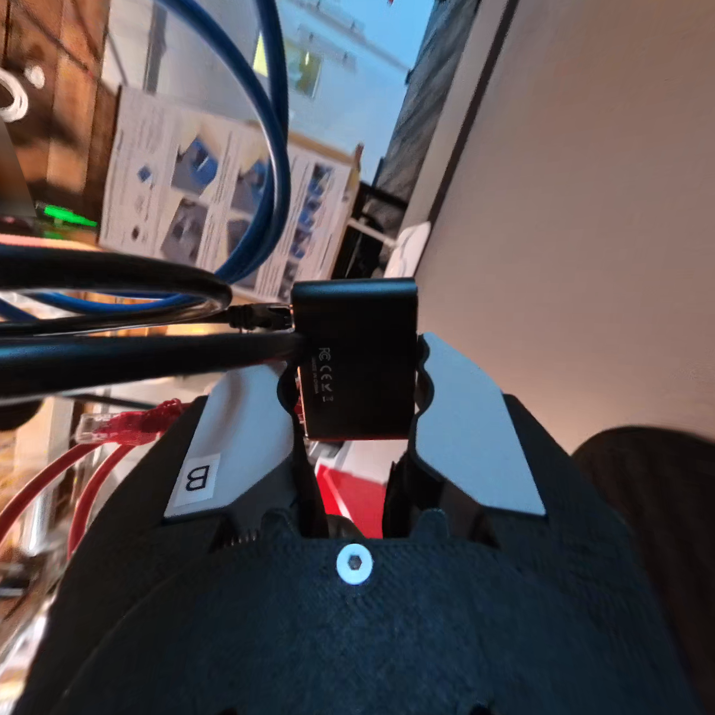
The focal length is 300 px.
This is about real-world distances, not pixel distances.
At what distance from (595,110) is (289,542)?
16.42 inches

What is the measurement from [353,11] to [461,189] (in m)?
5.273

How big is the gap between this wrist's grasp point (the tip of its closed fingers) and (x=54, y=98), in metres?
4.822

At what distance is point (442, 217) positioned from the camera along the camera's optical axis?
521mm

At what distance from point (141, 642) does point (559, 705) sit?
0.055 metres

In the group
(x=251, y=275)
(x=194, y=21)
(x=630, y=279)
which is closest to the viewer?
(x=194, y=21)

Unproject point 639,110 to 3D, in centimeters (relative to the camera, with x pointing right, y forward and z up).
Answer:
(22.5, 23.9, 19.7)

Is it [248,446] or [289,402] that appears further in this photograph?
[289,402]

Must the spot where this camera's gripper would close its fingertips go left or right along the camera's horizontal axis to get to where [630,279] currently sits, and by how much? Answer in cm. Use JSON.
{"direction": "right", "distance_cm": 19.4}

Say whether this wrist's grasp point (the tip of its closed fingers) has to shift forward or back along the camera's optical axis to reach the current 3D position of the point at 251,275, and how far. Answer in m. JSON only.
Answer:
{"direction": "forward", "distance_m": 0.436}

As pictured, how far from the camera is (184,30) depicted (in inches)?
138.58

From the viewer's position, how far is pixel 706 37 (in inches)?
8.17

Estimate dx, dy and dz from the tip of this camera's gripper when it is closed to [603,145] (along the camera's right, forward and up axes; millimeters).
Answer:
(215, 118, 175)

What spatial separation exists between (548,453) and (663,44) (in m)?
0.368

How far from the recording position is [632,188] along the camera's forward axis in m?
0.228

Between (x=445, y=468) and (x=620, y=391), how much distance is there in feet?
0.661

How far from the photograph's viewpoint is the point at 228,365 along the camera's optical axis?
2.75 inches

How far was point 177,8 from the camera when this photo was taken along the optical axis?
0.294 ft

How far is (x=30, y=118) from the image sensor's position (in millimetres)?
2789

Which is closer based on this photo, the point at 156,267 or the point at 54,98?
the point at 156,267

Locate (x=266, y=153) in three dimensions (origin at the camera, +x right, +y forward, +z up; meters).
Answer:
(-0.161, 0.532, 0.361)

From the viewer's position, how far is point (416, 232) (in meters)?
0.610

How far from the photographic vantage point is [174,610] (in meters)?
0.044

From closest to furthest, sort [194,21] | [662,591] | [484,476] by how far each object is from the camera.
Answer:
[484,476] < [194,21] < [662,591]

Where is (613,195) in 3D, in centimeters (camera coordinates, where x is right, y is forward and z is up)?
(20.5, 24.0, 13.0)

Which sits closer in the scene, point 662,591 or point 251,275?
point 662,591
